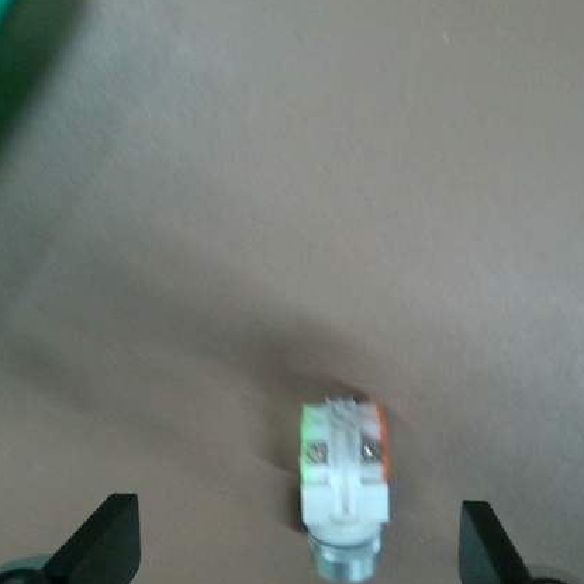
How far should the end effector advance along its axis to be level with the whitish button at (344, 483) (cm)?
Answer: 2.3 centimetres
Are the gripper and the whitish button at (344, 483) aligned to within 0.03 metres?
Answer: Yes
